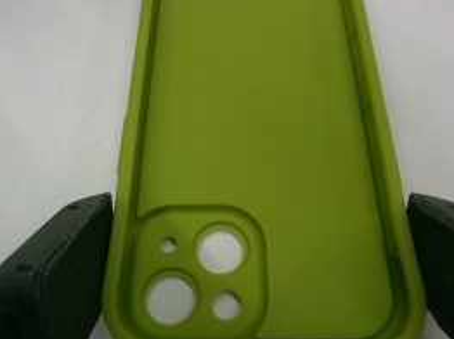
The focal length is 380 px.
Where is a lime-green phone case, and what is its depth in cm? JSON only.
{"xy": [259, 156], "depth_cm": 9.9}
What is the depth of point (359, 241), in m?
0.090
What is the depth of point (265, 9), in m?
0.131
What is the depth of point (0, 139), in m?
0.120
